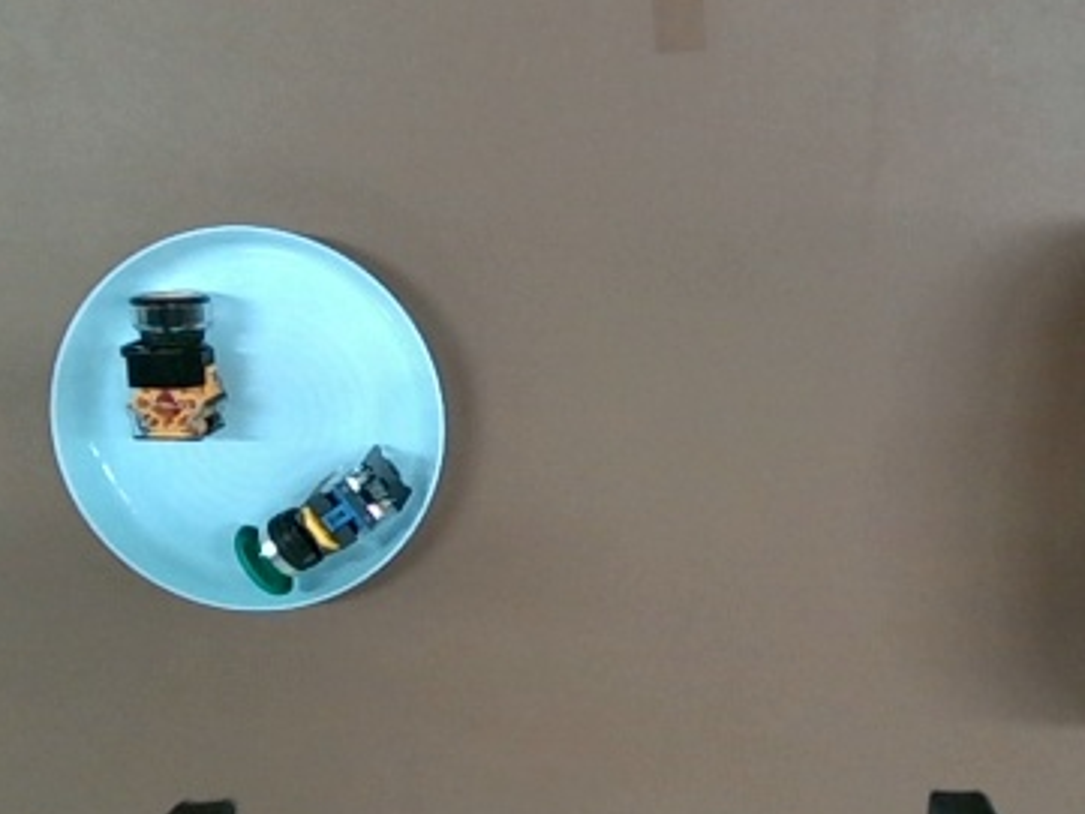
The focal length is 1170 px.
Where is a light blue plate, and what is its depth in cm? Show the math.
Pixel: (326, 361)
Edge pixels: (52, 419), (443, 419)
Apparent size = 443 − 52 = 391 px
Real size ≈ 18.3 cm
Distance from the camera = focal length × real size ÷ apparent size = 1170 × 18.3 ÷ 391 = 54.8 cm
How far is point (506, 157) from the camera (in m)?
0.55
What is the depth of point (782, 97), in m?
0.54
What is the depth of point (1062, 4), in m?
0.54
